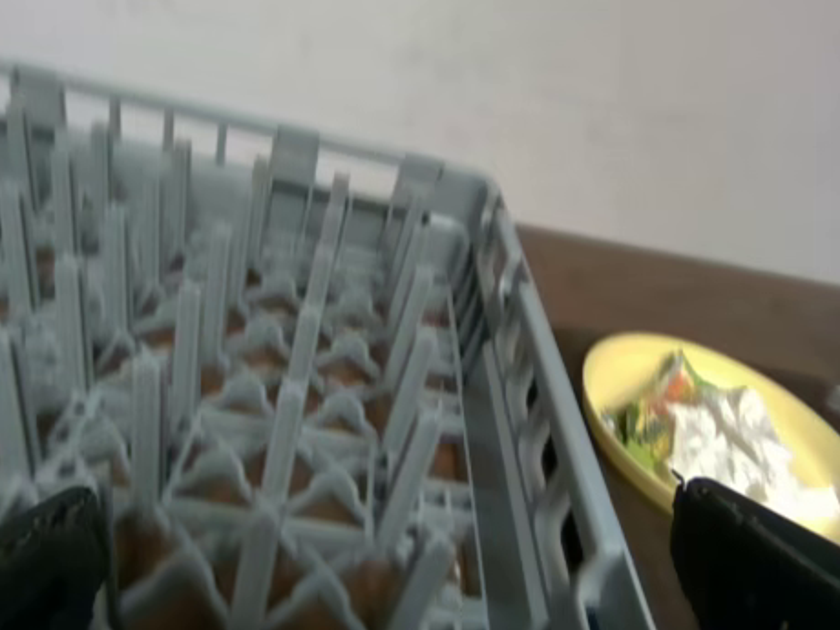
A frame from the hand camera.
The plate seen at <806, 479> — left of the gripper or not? Nope
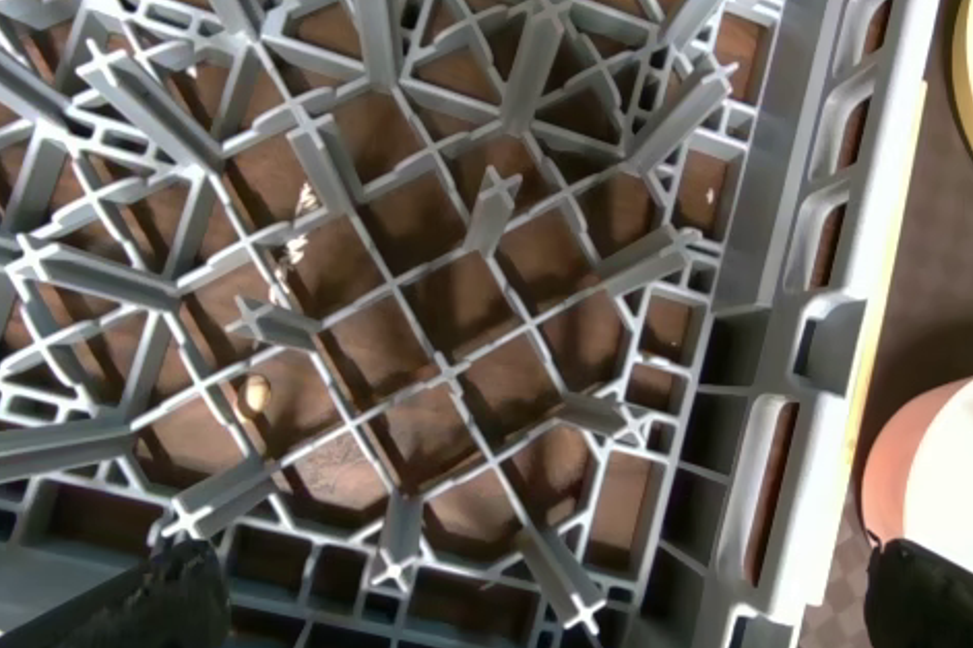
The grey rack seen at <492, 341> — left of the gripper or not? Yep
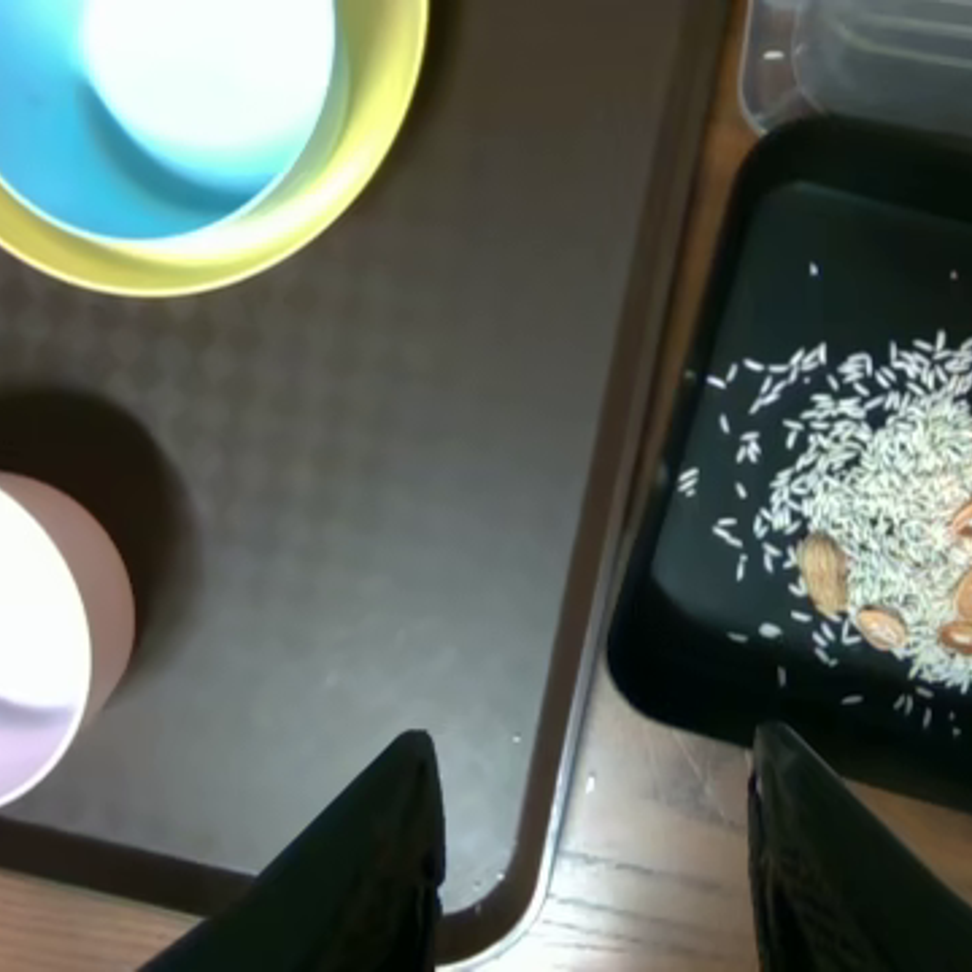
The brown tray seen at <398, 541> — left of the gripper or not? Yep
